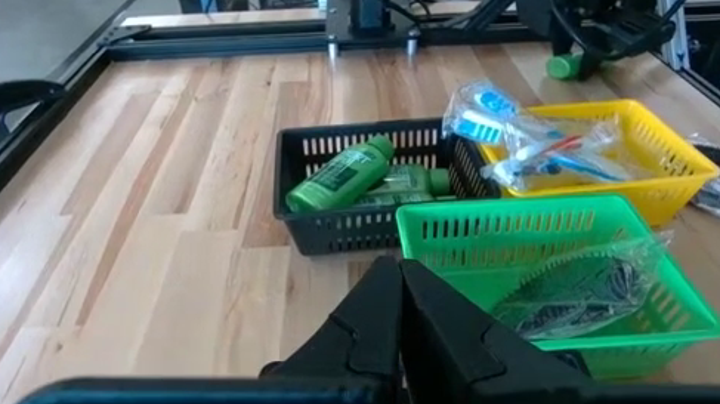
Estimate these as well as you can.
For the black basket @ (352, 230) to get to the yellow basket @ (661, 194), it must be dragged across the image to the right.
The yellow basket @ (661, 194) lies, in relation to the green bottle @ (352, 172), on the right side of it in the image.
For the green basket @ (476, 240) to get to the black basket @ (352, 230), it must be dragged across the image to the left.
